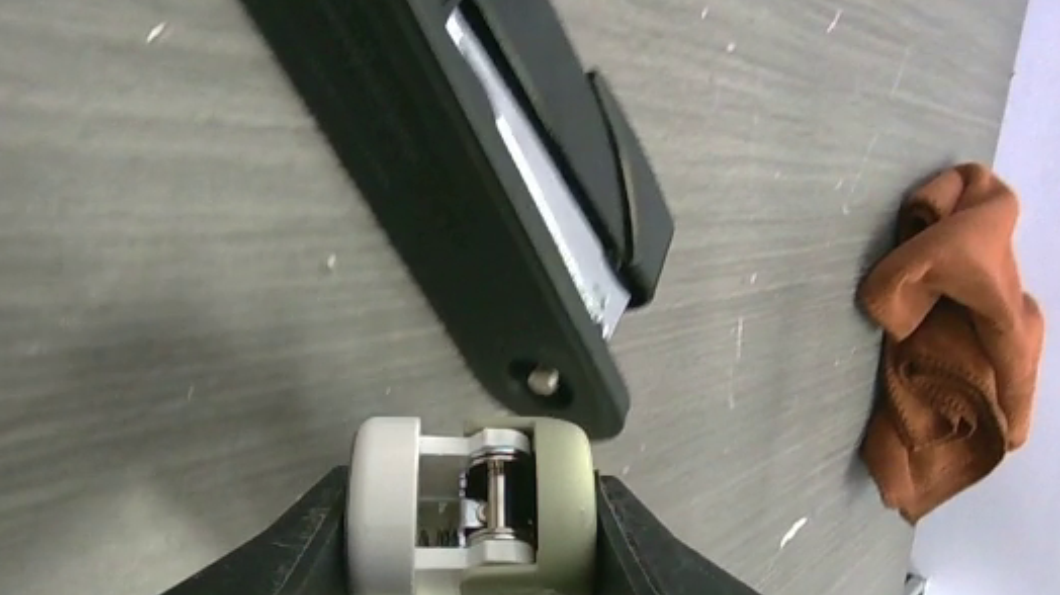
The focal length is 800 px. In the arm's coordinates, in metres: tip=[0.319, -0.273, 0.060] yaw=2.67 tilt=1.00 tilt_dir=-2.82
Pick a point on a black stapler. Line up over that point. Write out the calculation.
Black stapler: pixel (409, 21)
Spot straight below the gripper: (322, 439)
Error right in the image ≈ -0.007 m, after correcting for the viewing angle (in raw pixels, the point is right of the landing spot)
Error up in the image ≈ 0.082 m
Image right, in the arm's axes = (cos(yaw), sin(yaw)) = (cos(2.67), sin(2.67)) = (-0.891, 0.454)
Image up, in the arm's axes = (-sin(yaw), cos(yaw)) = (-0.454, -0.891)
Move = error right · image right + error up · image up = -0.007 · (-0.891, 0.454) + 0.082 · (-0.454, -0.891) = (-0.031, -0.076) m
Goal = tip + move = (0.319, -0.273) + (-0.031, -0.076) = (0.288, -0.349) m
Length of the move = √((-0.031)² + (-0.076)²) = 0.082 m
Lined up to begin with (within 0.02 m)? 0.082 ≥ 0.02, so no
